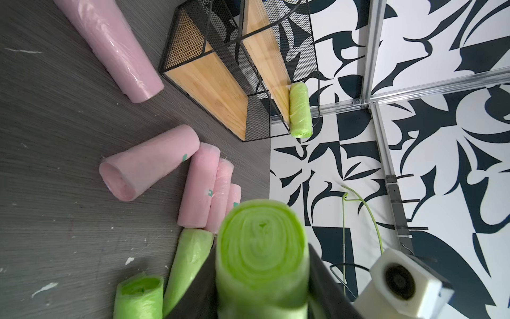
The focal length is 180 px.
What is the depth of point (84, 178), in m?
0.203
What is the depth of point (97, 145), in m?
0.217
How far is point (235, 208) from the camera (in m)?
0.082
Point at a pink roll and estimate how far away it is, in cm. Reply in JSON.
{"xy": [96, 17], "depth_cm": 19.3}
